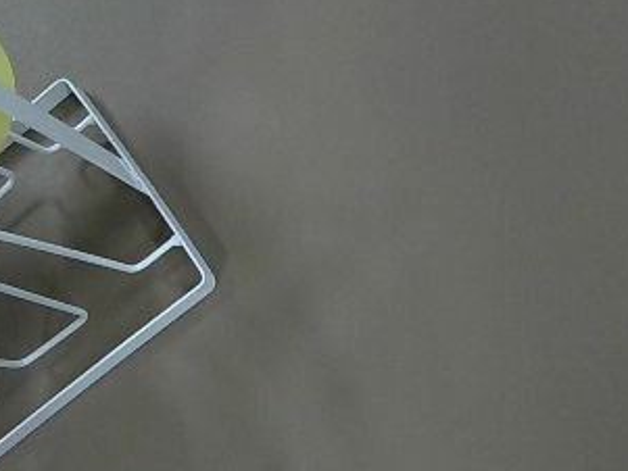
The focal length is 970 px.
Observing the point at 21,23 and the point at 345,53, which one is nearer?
the point at 345,53

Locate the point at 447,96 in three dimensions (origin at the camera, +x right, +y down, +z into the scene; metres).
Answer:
(0.062, -0.064, 0.449)

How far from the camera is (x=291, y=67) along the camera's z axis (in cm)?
47.2

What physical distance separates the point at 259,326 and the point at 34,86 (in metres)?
0.175

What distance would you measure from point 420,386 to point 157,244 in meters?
0.144

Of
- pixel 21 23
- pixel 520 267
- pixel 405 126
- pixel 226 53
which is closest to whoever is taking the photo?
pixel 520 267

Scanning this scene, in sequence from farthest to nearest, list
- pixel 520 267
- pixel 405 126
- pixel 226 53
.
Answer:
pixel 226 53 > pixel 405 126 > pixel 520 267

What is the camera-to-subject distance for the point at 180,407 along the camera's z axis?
451 mm

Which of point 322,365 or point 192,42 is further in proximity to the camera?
point 192,42

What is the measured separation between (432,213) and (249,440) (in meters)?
0.133

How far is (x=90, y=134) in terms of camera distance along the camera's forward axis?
48.9 centimetres

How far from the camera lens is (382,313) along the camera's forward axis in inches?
17.14

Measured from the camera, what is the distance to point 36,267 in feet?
1.585

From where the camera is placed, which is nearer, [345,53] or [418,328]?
[418,328]

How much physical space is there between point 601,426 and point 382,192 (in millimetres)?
142

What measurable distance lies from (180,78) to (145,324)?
0.122 meters

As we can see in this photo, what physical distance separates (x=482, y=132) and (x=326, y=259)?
92 millimetres

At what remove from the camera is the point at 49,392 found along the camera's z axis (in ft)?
1.535

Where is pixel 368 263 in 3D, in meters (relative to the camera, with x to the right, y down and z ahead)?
(0.025, 0.013, 0.442)

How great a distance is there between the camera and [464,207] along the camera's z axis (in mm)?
436

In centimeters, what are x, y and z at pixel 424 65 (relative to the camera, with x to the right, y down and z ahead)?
(5.2, -7.9, 45.5)

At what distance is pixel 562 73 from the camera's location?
17.21 inches

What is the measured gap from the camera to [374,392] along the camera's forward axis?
0.429 m
